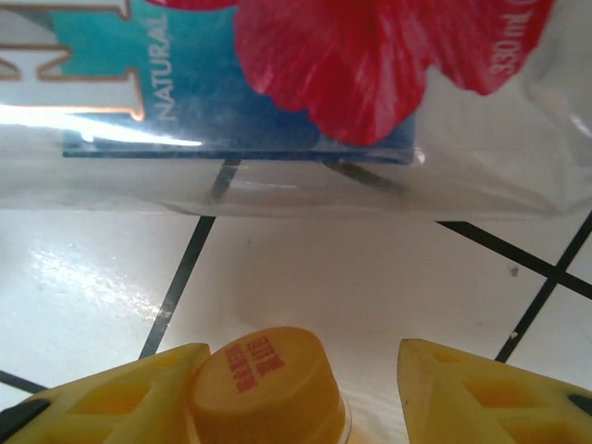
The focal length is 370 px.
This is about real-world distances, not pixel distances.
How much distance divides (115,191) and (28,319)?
0.047 metres

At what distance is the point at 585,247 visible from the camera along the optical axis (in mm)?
106

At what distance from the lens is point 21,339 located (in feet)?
0.352

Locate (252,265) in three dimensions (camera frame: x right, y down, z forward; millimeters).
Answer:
(-12, 11, 105)

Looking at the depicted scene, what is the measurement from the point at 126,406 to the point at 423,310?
0.268ft

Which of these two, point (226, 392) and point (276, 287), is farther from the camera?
point (276, 287)

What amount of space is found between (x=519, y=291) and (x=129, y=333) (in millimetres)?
117

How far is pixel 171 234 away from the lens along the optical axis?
102mm

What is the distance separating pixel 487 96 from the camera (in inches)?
1.87

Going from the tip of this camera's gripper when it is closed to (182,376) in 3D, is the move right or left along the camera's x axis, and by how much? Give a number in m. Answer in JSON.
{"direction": "left", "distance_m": 0.025}

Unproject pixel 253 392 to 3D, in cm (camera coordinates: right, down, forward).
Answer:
(-0.8, 3.3, 7.1)

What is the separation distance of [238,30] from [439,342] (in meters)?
0.104

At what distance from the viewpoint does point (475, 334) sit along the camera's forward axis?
111 mm

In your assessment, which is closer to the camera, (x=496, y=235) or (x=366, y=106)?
(x=366, y=106)

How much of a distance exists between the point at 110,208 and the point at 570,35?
0.129 meters

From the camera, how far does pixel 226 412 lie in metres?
0.068

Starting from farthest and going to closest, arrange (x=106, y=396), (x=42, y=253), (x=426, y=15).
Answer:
(x=42, y=253) → (x=106, y=396) → (x=426, y=15)

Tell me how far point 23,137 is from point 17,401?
0.264 ft

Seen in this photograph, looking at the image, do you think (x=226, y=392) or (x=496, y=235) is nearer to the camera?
(x=226, y=392)

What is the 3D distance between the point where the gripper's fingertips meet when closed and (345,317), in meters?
0.021

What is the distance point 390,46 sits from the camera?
4.3cm

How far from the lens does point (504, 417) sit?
0.186 feet

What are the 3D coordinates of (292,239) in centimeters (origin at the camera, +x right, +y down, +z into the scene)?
(-0.1, 0.4, 10.3)

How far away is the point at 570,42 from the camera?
0.093 m

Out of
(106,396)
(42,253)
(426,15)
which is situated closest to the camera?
(426,15)

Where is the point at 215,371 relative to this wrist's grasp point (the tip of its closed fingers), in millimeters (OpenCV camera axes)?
(-20, -3, -14)

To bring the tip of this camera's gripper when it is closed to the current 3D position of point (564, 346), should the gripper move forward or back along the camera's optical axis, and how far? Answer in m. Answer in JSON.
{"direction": "forward", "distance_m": 0.020}
